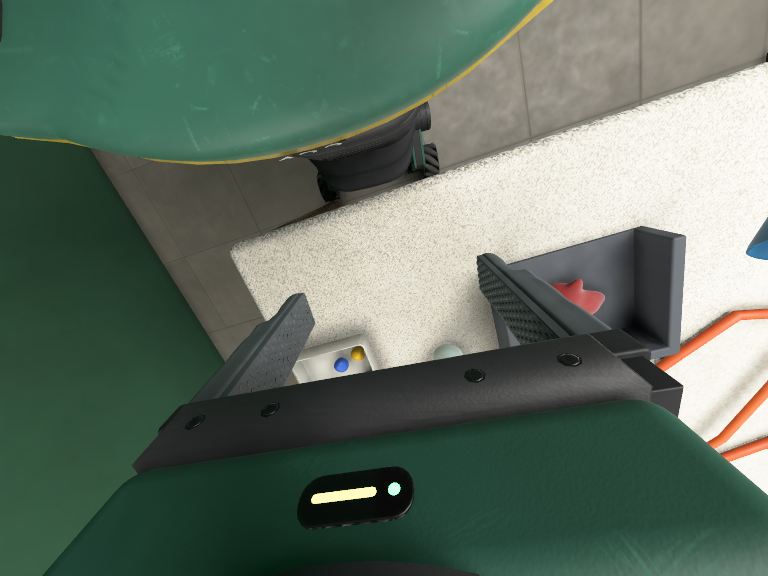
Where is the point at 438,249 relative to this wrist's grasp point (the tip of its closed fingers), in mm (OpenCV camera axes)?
(96, -74, 346)

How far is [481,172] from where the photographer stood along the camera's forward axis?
18.91 inches

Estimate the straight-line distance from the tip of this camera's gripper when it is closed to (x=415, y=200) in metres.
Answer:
0.354

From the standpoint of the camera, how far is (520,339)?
122 mm

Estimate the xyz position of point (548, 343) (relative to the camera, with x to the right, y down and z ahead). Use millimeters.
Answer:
(40, 14, 70)

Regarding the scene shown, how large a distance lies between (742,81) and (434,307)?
22.48 inches

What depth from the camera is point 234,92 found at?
18.2 centimetres

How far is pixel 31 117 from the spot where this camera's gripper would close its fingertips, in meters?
0.269

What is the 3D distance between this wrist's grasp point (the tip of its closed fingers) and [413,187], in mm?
362

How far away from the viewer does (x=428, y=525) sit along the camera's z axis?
4.0 centimetres

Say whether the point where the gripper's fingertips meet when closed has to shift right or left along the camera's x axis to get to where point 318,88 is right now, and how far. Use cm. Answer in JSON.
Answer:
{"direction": "left", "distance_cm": 4.6}

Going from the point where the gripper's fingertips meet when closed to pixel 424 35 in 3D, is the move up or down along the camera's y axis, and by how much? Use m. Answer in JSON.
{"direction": "up", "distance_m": 0.151}

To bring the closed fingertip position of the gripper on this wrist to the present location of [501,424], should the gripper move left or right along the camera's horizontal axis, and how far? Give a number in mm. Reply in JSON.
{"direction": "right", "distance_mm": 16}

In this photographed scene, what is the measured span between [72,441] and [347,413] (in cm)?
133.3

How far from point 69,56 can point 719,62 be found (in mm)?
1752

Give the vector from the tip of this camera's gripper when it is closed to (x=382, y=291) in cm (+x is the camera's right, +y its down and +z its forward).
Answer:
(-0.8, 0.5, 38.1)

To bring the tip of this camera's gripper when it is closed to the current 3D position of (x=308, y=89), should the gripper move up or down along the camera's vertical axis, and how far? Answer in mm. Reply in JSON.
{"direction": "up", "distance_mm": 127}

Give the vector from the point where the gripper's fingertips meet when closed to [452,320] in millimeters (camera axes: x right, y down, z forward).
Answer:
(135, 64, 400)

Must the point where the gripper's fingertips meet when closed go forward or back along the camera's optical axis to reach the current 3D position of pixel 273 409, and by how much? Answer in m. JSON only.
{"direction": "back", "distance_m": 0.115}

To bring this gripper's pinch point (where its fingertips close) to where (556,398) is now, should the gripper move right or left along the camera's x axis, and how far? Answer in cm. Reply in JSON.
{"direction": "right", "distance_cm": 2.8}
